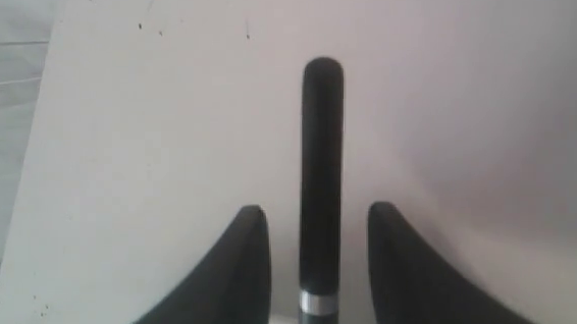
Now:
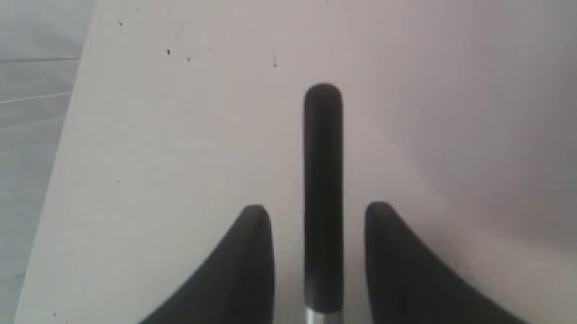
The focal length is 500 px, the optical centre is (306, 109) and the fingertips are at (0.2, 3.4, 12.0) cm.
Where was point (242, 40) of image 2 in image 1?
[215, 13]
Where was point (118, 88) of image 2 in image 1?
[90, 67]
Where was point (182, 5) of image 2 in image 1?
out of view
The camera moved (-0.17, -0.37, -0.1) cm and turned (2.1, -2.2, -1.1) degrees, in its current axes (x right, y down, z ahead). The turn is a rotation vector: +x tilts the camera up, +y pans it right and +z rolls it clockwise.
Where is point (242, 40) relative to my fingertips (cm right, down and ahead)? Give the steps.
In image 1: (215, 13)
Lens distortion: small
Corrected for the turn = (215, 13) rotated by (-2.1, 2.2, 1.1) degrees = (237, 31)
Shift in y = 31 - 40 = -9 px, too small to triangulate
Estimated depth ≈ 19.1 cm
Right of the camera = (x - centre x) * depth / focal length = (242 - 306) * 19.1 / 500 = -2.4 cm
Down from the camera = (y - centre y) * depth / focal length = (40 - 109) * 19.1 / 500 = -2.6 cm
From the fingertips = (right, down, depth) - fingertips = (-2.4, -2.6, 19.1) - (0.2, 3.4, 12.0) = (-2.6, -6.0, 7.1) cm
Would closing now pinch that exact spot? no
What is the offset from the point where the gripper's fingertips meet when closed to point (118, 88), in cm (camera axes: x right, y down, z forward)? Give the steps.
In image 1: (90, 67)
Lens distortion: small
Corrected for the turn = (90, 67) rotated by (-2.1, 2.2, 1.1) degrees = (114, 82)
Shift in y = 82 - 88 = -6 px, too small to triangulate
Estimated depth ≈ 27.6 cm
Right of the camera = (x - centre x) * depth / focal length = (118 - 306) * 27.6 / 500 = -10.4 cm
Down from the camera = (y - centre y) * depth / focal length = (88 - 109) * 27.6 / 500 = -1.2 cm
From the fingertips = (right, down, depth) - fingertips = (-10.4, -1.2, 27.6) - (0.2, 3.4, 12.0) = (-10.6, -4.6, 15.6) cm
Would closing now pinch that exact spot? no
